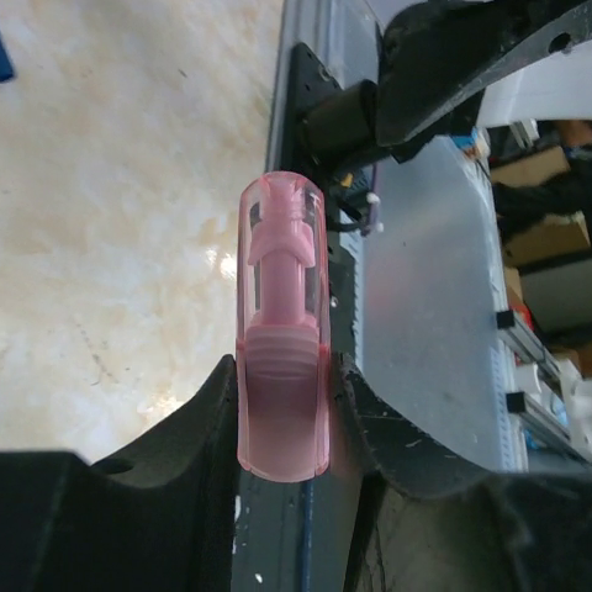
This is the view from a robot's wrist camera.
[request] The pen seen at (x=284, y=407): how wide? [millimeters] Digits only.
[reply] 23
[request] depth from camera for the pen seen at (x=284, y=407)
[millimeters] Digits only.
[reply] 134
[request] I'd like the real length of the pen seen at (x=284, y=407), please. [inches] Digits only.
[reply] 3.0
